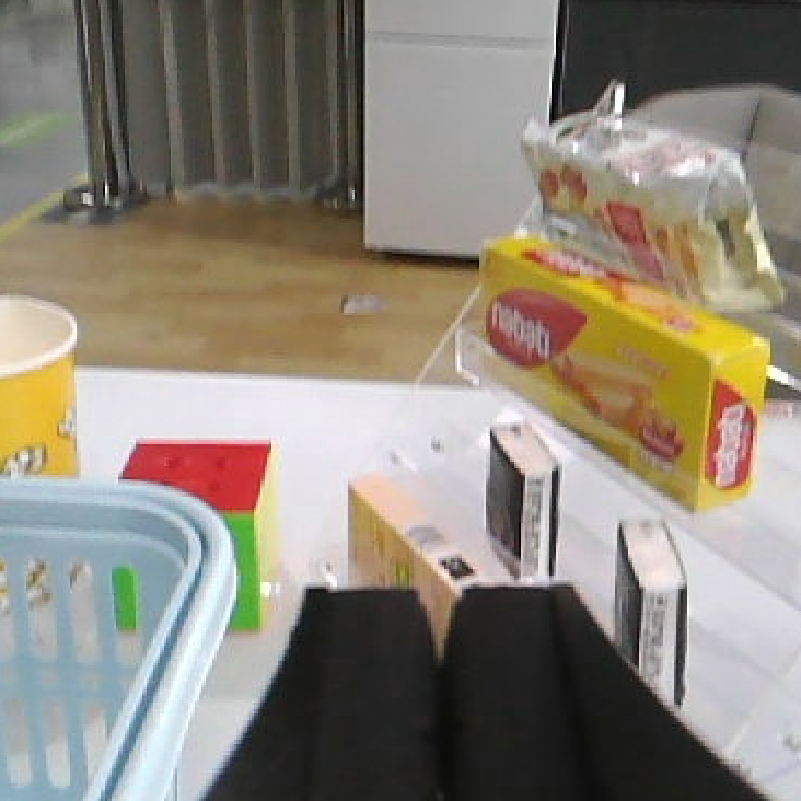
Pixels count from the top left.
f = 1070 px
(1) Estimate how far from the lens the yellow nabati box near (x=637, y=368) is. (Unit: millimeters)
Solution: 541
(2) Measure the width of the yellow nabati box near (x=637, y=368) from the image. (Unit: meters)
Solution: 0.090
